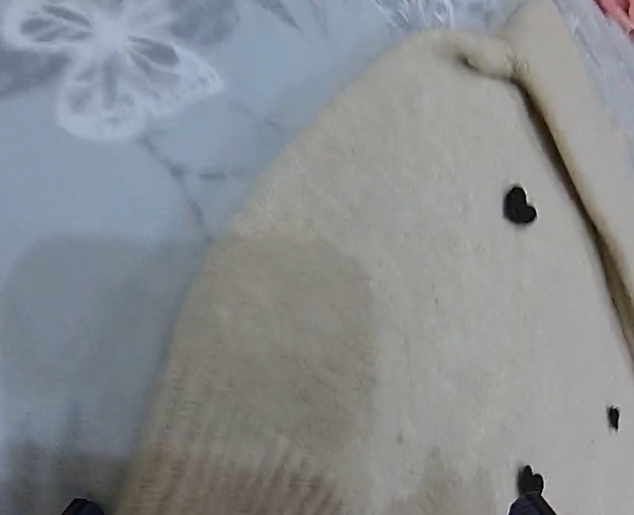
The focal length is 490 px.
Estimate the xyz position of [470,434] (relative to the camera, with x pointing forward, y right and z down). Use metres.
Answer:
(0.178, 0.061, 0.068)

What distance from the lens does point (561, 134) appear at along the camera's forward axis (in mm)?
294

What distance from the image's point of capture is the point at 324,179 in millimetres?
163

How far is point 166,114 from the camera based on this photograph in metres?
0.141

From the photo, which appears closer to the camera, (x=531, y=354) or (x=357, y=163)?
(x=357, y=163)

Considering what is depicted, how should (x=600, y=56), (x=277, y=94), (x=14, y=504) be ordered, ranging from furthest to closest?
(x=600, y=56), (x=277, y=94), (x=14, y=504)

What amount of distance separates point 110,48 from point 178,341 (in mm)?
93

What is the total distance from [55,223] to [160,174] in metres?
0.034

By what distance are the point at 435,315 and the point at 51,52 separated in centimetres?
15.8

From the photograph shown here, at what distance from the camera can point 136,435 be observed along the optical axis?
11.2 cm

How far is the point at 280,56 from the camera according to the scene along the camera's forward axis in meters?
0.176

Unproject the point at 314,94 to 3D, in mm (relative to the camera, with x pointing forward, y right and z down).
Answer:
(181, -1, -62)

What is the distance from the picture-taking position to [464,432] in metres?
0.176

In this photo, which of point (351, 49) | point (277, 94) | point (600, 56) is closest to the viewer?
point (277, 94)

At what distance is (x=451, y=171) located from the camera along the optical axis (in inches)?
8.25

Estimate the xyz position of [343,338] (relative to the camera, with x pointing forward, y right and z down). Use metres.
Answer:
(0.150, 0.008, 0.025)

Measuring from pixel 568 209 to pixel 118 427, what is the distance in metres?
0.293

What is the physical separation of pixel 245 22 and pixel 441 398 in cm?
15.8

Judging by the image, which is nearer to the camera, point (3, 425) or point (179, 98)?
point (3, 425)

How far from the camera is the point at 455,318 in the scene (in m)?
0.187

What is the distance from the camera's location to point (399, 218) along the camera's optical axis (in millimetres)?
180

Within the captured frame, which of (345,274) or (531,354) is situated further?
(531,354)
